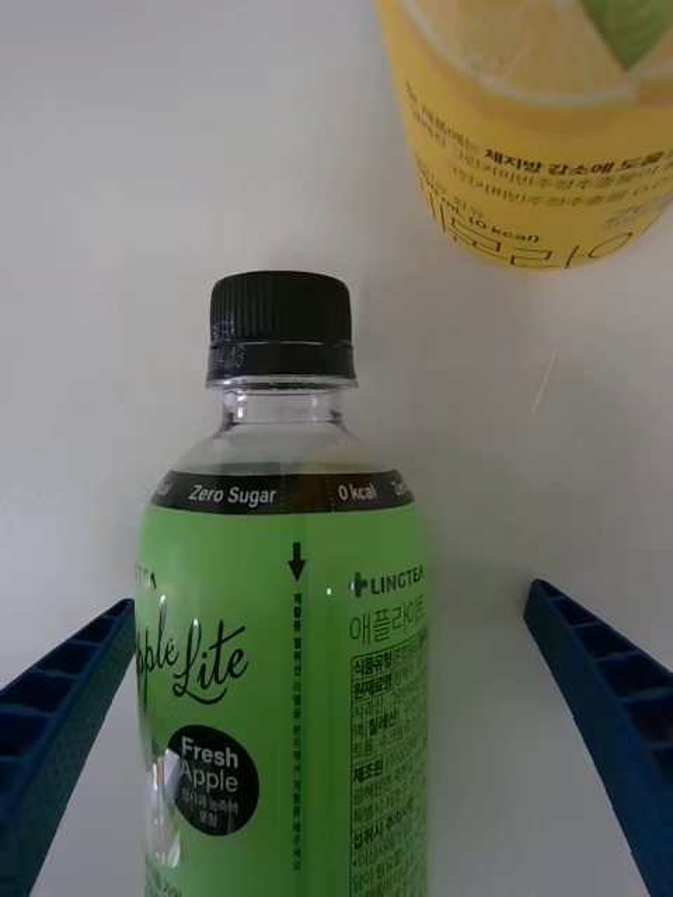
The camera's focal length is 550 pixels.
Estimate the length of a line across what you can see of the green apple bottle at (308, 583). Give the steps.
Physical size: about 5.6 cm
Edges: (136, 583), (426, 583)
Apparent size = 426 - 136 = 290 px
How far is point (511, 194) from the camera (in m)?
0.089
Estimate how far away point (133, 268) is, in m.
0.163
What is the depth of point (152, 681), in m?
0.101
